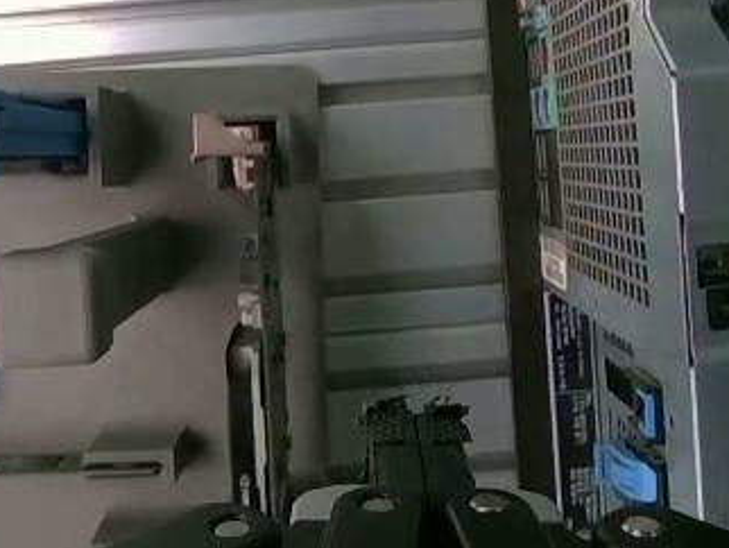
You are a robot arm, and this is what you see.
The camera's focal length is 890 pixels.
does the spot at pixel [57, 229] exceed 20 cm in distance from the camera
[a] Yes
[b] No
a
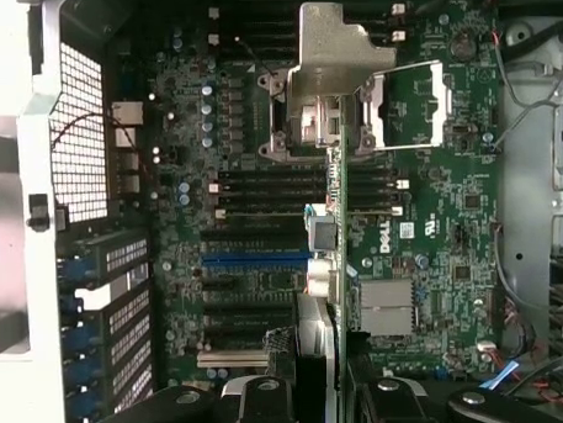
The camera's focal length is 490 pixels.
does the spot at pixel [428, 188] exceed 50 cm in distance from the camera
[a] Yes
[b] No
b
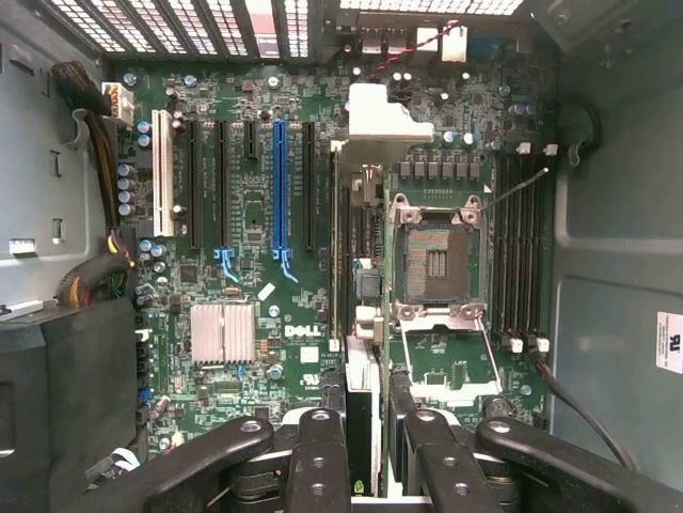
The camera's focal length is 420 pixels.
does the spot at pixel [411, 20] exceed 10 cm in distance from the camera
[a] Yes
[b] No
a
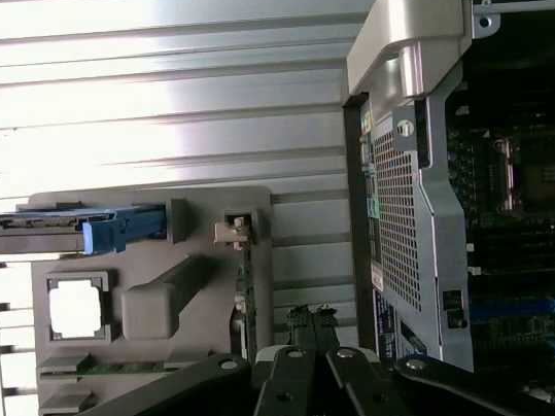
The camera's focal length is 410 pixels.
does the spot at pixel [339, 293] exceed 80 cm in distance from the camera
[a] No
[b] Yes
a
